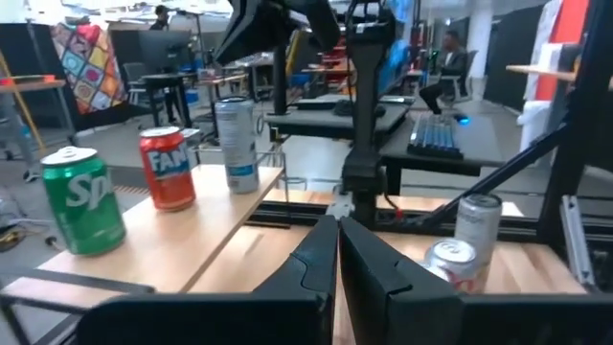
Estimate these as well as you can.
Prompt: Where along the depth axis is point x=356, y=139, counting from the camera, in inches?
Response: 24.5

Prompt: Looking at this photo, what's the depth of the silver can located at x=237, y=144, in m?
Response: 0.501

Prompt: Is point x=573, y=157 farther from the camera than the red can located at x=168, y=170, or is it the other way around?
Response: point x=573, y=157

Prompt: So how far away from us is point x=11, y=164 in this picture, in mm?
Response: 3716

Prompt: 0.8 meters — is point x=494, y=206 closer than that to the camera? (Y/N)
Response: Y

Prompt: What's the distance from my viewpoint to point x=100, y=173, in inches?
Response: 14.3

